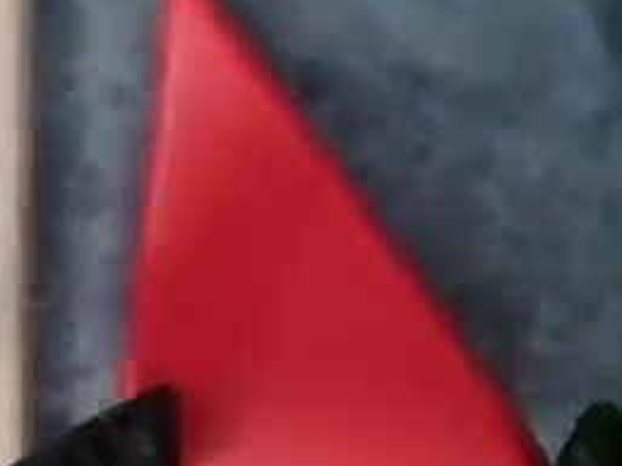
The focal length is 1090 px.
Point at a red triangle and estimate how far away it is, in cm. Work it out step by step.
Location: (274, 366)
Opposite edges: (130, 339), (489, 372)
Span in the image = sqrt((489 - 130)**2 + (372 - 339)**2) = 361 px
Real span ~ 3.8 cm
Depth = focal length * real span / span in the image = 1090 * 3.8 / 361 = 11.5 cm
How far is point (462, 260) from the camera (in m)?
0.119
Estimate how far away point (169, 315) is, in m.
0.116
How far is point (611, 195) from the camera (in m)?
0.115
